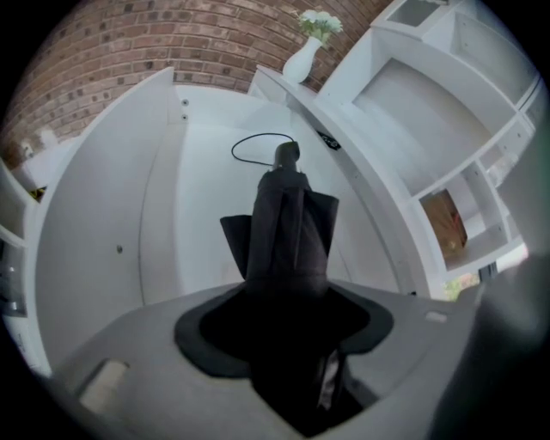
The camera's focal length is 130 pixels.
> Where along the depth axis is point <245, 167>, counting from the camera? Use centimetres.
roughly 20.9 centimeters
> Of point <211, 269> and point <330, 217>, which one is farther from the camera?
point <211, 269>
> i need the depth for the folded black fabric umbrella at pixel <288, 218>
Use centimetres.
roughly 8.8 centimeters
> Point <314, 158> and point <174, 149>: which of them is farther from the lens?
point <314, 158>
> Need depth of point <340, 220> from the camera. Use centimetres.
roughly 21.4 centimeters
